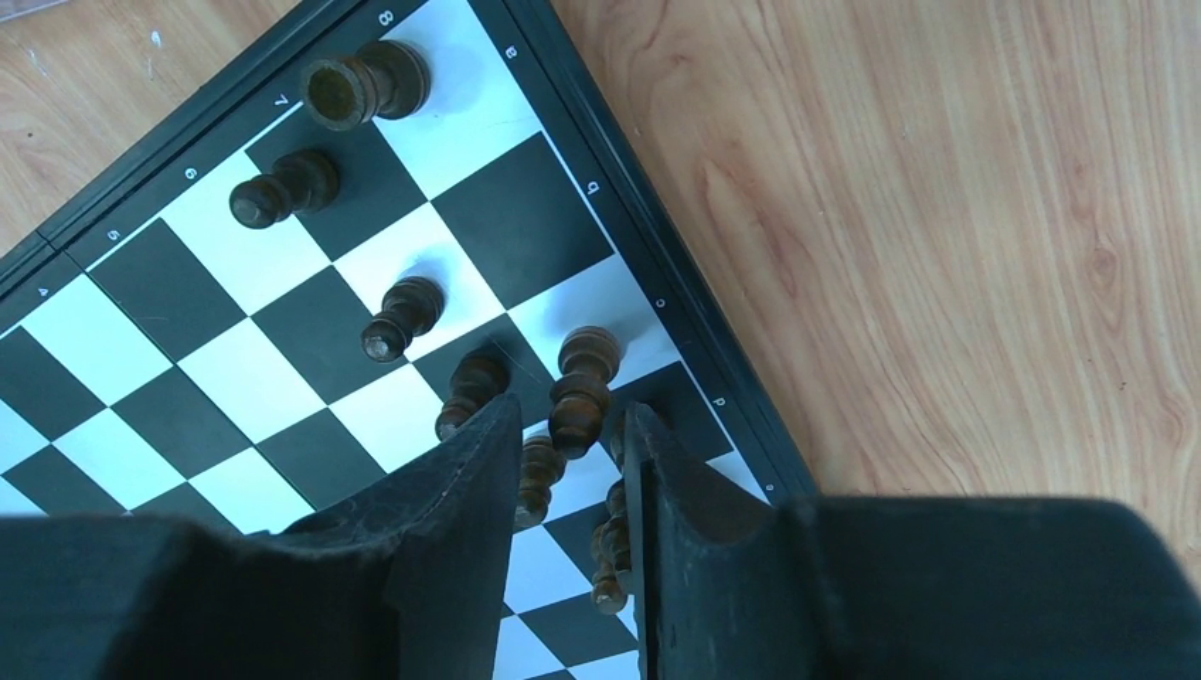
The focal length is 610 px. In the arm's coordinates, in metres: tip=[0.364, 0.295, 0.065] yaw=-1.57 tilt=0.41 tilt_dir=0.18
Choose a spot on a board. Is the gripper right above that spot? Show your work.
Board: pixel (140, 296)
Going straight down, the gripper lands at: (570, 409)
Gap right in the image: about -0.133 m
Gap up in the image: about 0.014 m
Image right, in the arm's axes = (cos(yaw), sin(yaw)) = (cos(-1.57), sin(-1.57)) = (0.001, -1.000)
Image up, in the arm's axes = (-sin(yaw), cos(yaw)) = (1.000, 0.001)
Move = gap right * image right + gap up * image up = -0.133 * (0.001, -1.000) + 0.014 * (1.000, 0.001) = (0.014, 0.133) m
New position = tip + move = (0.364, 0.295) + (0.014, 0.133) = (0.378, 0.428) m
Length of the move = sqrt(0.014^2 + 0.133^2) = 0.134 m
Lined up (within 0.02 m)? 0.134 >= 0.02, so no
